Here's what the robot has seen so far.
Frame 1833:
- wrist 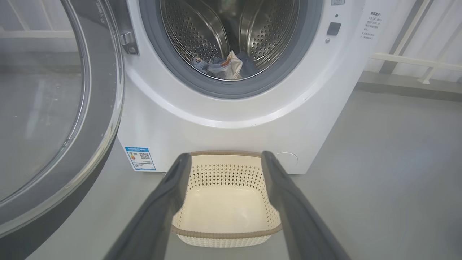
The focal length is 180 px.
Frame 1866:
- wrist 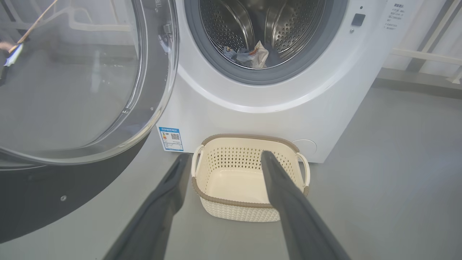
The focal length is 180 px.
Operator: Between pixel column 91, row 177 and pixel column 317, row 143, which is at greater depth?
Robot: pixel column 317, row 143
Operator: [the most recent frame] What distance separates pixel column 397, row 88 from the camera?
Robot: 117.0 centimetres
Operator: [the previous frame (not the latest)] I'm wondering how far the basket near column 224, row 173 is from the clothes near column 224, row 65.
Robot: 30.8 centimetres
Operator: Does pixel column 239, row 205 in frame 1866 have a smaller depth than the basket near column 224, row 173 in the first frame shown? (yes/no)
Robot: yes
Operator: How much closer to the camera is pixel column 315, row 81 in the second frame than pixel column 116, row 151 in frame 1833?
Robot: 20.2 centimetres
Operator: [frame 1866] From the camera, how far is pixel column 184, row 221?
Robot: 45.8 centimetres
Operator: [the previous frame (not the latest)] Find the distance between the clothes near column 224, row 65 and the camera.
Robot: 44.1 centimetres
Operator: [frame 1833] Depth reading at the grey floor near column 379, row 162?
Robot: 67.5 centimetres
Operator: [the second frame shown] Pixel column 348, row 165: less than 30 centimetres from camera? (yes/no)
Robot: no
